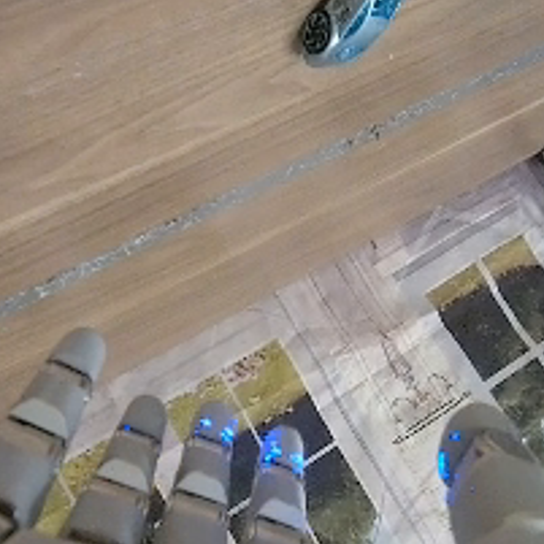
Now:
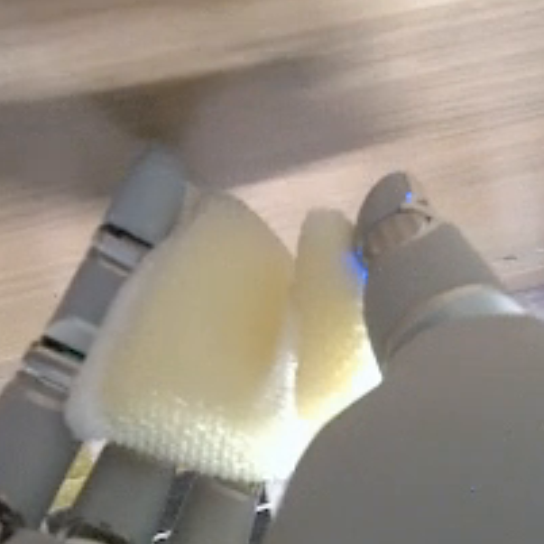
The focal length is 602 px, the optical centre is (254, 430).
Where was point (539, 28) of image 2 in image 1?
out of view
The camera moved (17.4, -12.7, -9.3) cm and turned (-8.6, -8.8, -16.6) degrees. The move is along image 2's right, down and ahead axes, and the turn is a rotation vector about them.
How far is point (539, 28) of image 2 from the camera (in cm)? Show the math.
Same point in image 1: out of view, so can't triangulate
Depth ≈ 14.2 cm
